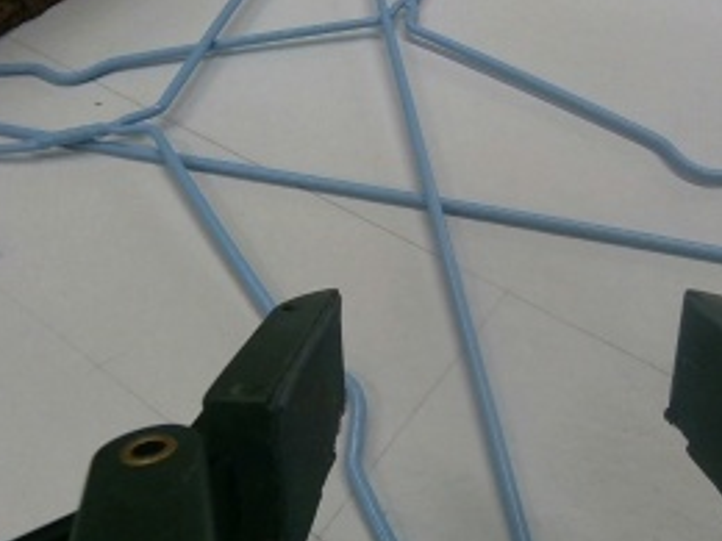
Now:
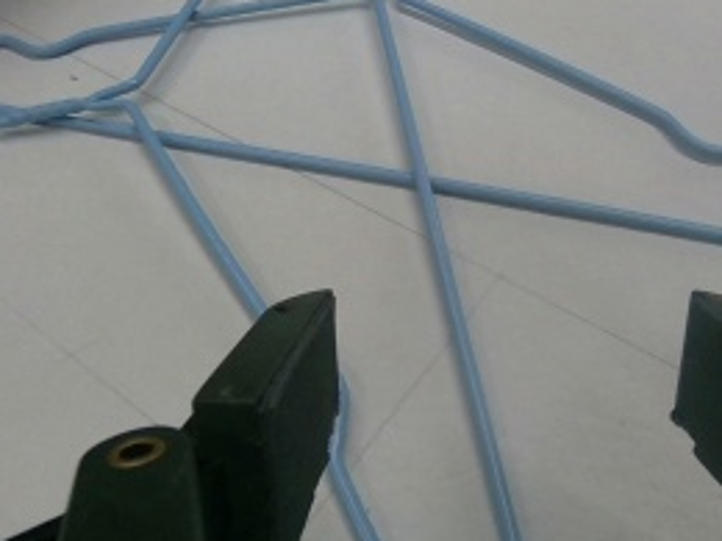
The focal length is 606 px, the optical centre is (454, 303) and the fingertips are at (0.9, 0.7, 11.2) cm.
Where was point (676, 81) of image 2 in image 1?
[671, 108]
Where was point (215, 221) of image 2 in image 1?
[236, 240]
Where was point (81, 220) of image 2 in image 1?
[108, 238]
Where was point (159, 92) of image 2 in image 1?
[180, 118]
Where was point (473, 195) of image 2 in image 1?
[481, 215]
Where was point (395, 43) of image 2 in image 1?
[405, 70]
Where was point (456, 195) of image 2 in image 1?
[465, 215]
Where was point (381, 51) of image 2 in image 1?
[392, 78]
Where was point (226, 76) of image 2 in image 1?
[244, 102]
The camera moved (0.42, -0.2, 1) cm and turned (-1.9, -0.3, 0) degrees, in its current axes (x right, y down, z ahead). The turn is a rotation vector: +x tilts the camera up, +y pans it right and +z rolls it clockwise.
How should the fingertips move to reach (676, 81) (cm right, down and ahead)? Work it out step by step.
In image 1: (671, 108)
Lens distortion: small
Without the rotation = (671, 108) rotated by (1.9, 0.3, 0) degrees = (677, 85)
Disparity in y = 85 - 81 = 4 px, too small to triangulate
Estimated depth ≈ 22.8 cm
Right of the camera = (x - centre x) · depth / focal length = (676 - 454) · 22.8 / 606 = 8.4 cm
Down from the camera = (y - centre y) · depth / focal length = (81 - 303) · 22.8 / 606 = -8.4 cm
From the fingertips = (right, down, depth) - fingertips = (8.4, -8.4, 22.8) - (0.9, 0.7, 11.2) = (7.5, -9.1, 11.6) cm
Between the fingers? no
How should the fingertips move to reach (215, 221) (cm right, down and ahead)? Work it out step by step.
In image 1: (236, 240)
Lens distortion: small
Without the rotation = (236, 240) rotated by (1.9, 0.3, 0) degrees = (239, 220)
Disparity in x = 239 - 215 = 24 px
Pixels from centre = 239 - 454 = -215 px
Depth = (focal length · move right - pixels from centre · move ahead) / disparity = (606 · 0.42 - (-215) · 1) / 24 = (254.52 - (-215)) / 24 = 469.52 / 24 = 19.6 cm
Right of the camera = (x - centre x) · depth / focal length = (215 - 454) · 19.6 / 606 = -7.7 cm
Down from the camera = (y - centre y) · depth / focal length = (221 - 303) · 19.6 / 606 = -2.7 cm
From the fingertips = (right, down, depth) - fingertips = (-7.7, -2.7, 19.6) - (0.9, 0.7, 11.2) = (-8.6, -3.4, 8.4) cm
Between the fingers? no
